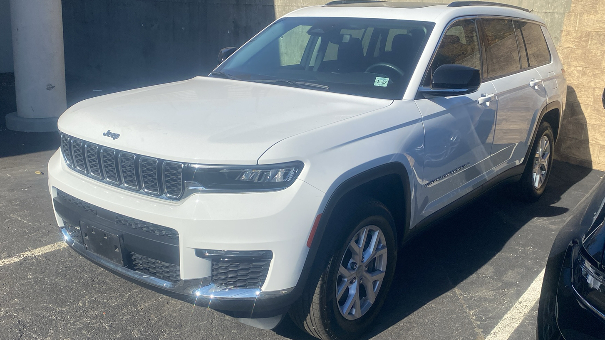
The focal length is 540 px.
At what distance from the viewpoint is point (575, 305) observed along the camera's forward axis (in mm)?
1966

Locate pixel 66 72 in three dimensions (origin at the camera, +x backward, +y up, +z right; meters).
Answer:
(-13.32, 2.40, -5.81)

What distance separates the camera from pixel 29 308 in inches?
127

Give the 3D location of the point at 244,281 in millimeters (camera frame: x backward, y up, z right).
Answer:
(-2491, -515, -266)

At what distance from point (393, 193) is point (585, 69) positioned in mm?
4734

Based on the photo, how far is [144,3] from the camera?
11590 mm

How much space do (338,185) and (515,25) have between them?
3.08 m

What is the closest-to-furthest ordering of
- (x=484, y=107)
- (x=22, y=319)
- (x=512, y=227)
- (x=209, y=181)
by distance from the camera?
1. (x=209, y=181)
2. (x=22, y=319)
3. (x=484, y=107)
4. (x=512, y=227)

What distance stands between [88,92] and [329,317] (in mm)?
9349

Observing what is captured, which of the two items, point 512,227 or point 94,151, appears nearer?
point 94,151

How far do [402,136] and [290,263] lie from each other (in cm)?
106

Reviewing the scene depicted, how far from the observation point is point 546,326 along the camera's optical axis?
2061 mm

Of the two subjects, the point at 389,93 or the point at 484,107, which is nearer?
the point at 389,93

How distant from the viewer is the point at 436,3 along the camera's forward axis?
422 cm

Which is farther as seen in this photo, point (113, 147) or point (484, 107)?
point (484, 107)

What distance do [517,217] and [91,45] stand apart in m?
11.0

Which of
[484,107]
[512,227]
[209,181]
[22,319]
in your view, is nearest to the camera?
[209,181]

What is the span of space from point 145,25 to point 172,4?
894 millimetres

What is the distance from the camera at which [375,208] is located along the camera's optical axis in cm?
289

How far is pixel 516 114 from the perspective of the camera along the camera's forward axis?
4467mm

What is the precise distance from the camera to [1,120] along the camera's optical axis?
8166mm

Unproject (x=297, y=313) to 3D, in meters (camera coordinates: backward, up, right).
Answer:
(-2.71, -0.72, -0.03)

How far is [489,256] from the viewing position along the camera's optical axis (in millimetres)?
4234
